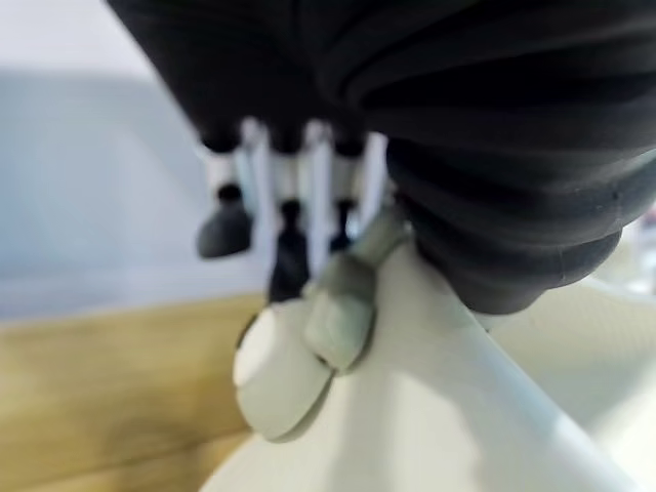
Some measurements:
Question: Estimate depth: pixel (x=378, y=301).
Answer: About 8.9 centimetres.

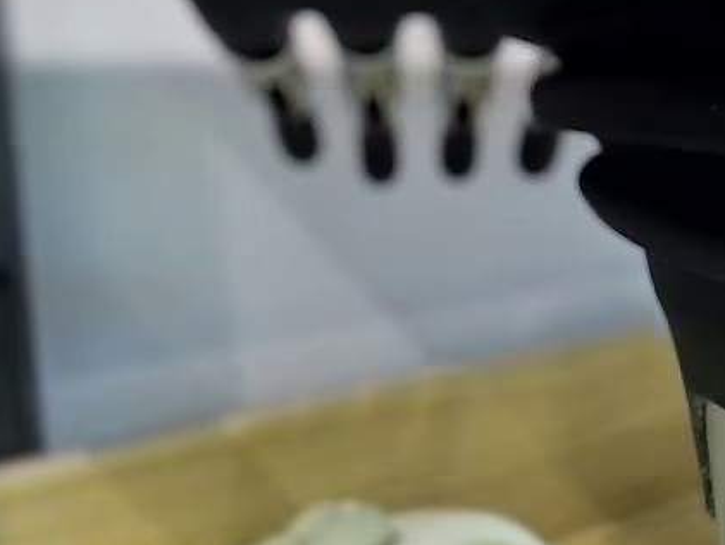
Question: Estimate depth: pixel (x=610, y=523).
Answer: About 27.7 centimetres.

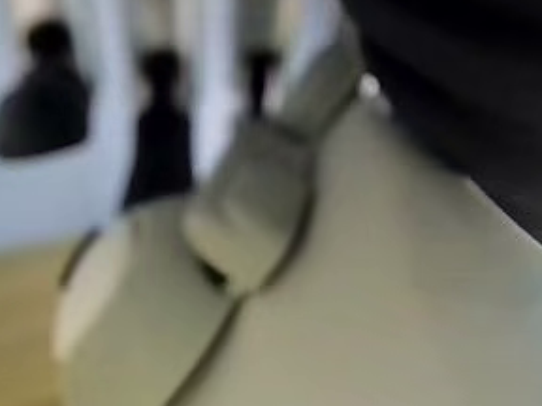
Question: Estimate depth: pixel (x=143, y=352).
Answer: About 10.0 centimetres.

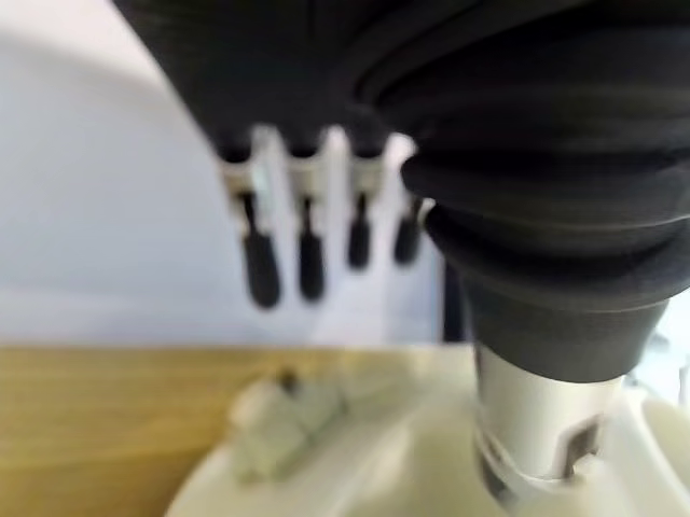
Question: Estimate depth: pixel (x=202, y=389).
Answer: About 20.0 centimetres.

